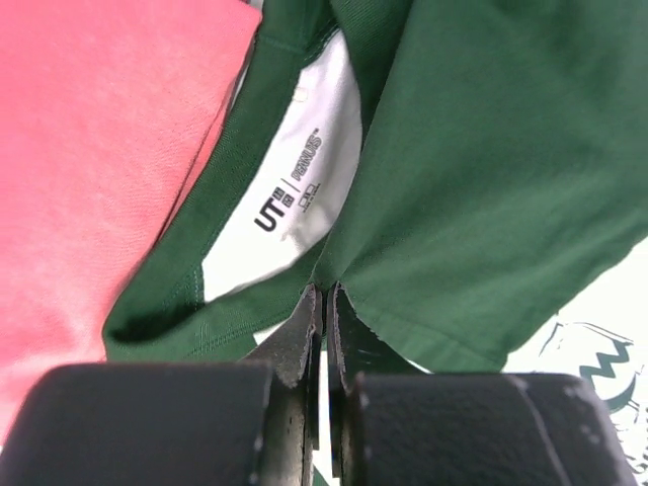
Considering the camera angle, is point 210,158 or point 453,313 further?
point 453,313

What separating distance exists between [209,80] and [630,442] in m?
0.399

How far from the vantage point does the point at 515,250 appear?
0.219 m

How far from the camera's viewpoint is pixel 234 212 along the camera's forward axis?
0.589 ft

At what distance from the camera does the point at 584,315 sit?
27.0 cm

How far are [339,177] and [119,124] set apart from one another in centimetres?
9.7

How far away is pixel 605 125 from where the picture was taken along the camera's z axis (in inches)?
8.20

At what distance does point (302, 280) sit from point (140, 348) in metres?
0.079

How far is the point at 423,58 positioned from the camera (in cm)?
17.7

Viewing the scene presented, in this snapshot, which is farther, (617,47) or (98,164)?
(617,47)

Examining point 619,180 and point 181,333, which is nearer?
point 181,333

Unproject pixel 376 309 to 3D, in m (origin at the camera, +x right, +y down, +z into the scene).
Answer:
(0.025, 0.035, 0.215)

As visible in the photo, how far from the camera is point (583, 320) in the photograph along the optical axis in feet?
0.890

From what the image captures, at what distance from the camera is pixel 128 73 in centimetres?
13.8

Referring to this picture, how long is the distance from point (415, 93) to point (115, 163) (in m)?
0.129

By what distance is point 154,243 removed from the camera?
161mm

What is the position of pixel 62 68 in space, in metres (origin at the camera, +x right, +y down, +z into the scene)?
(-0.089, -0.059, 0.131)
